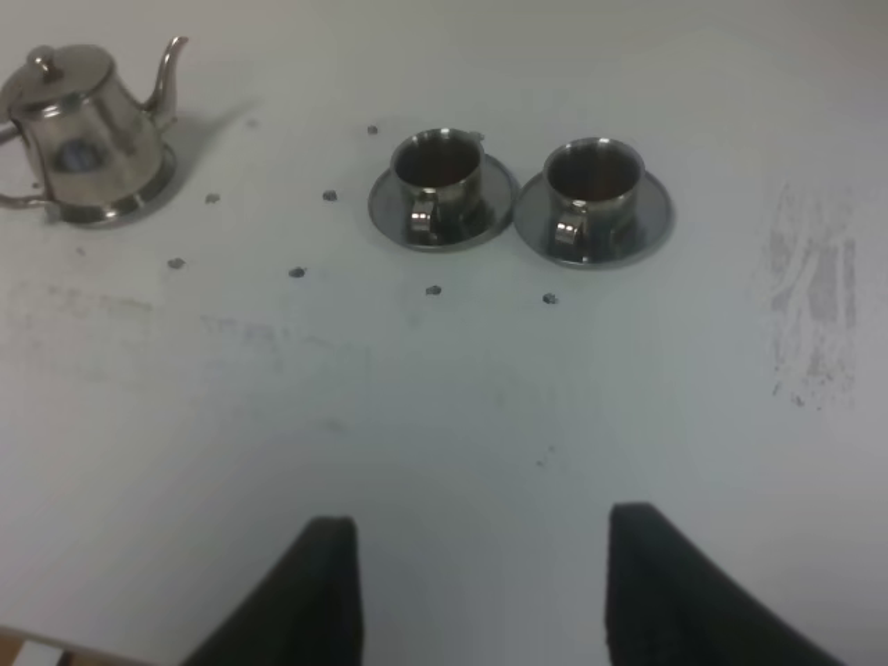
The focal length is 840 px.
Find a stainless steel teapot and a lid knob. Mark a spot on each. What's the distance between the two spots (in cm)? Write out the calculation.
Stainless steel teapot: at (100, 158), depth ~ 53.5 cm
Lid knob: at (42, 56), depth ~ 51.5 cm
Difference across the image ~ 6.4 cm
Depth difference = 53.5 - 51.5 = 2.0 cm
Total distance = sqrt(difference across the image**2 + depth difference**2) = sqrt(6.4**2 + 2.0**2) = 6.7 cm
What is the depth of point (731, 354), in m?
0.45
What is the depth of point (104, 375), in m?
0.48
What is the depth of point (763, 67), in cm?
60.7
